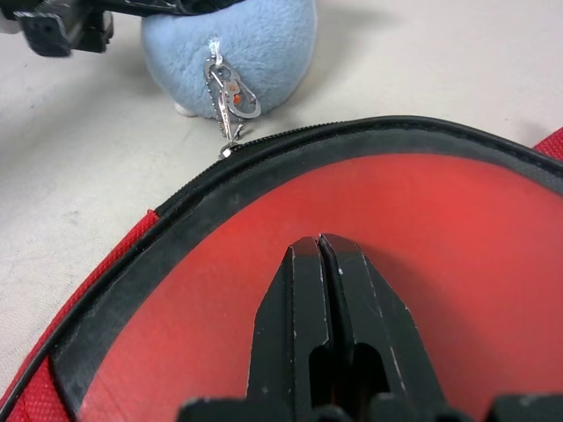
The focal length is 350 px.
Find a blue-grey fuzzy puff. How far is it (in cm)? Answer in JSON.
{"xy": [265, 35], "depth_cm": 14.0}
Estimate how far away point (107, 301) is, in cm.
10.0
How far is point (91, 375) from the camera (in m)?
0.090
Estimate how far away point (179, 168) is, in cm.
15.7
